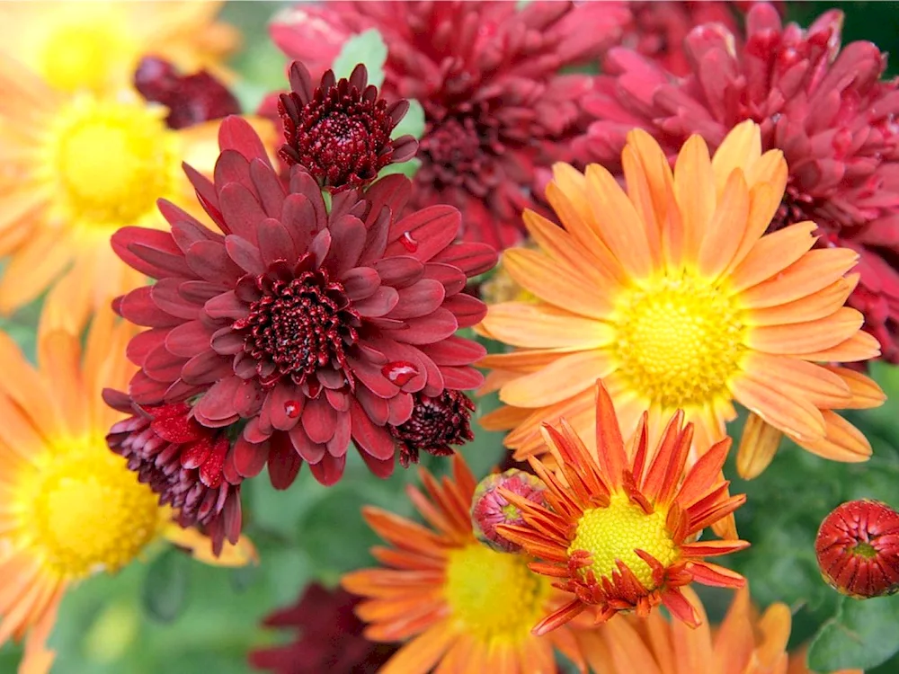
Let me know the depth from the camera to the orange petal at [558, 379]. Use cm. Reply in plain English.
Measured from the camera, the orange petal at [558, 379] is 21.9 cm away.
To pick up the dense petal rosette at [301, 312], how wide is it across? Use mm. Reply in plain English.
The width of the dense petal rosette at [301, 312] is 49 mm.
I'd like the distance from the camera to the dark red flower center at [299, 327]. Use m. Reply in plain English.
In camera coordinates, the dark red flower center at [299, 327] has a depth of 0.200 m.
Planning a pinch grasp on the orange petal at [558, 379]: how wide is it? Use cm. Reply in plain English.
For the orange petal at [558, 379], the width is 0.6 cm.
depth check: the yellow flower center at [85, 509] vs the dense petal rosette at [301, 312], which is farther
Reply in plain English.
Of the two, the yellow flower center at [85, 509] and the dense petal rosette at [301, 312], the farther is the yellow flower center.
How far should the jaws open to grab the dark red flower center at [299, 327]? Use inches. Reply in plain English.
From the image, the width of the dark red flower center at [299, 327] is estimated at 0.6 in.
